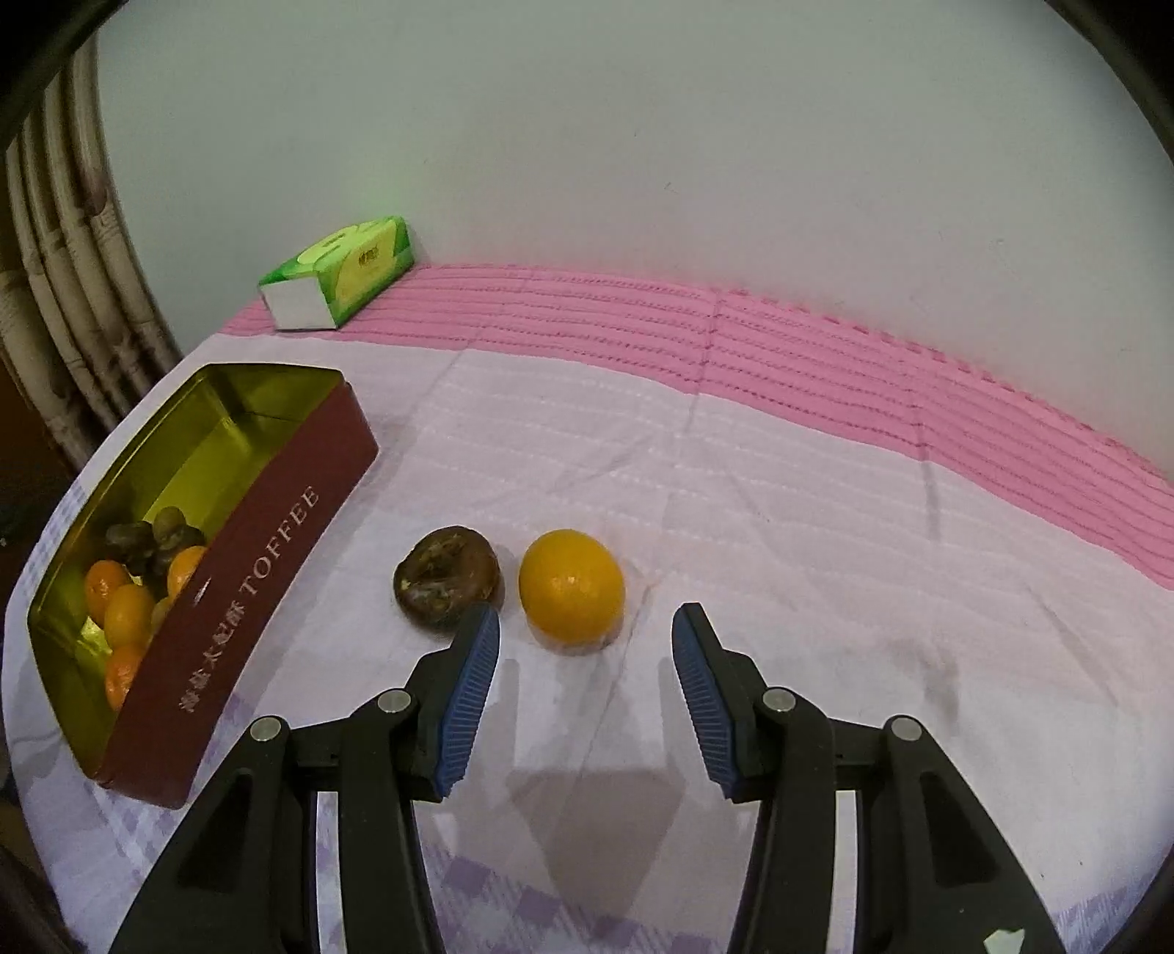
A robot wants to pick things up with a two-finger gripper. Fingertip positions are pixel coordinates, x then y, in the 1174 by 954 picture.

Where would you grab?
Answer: [[495, 611], [652, 589]]

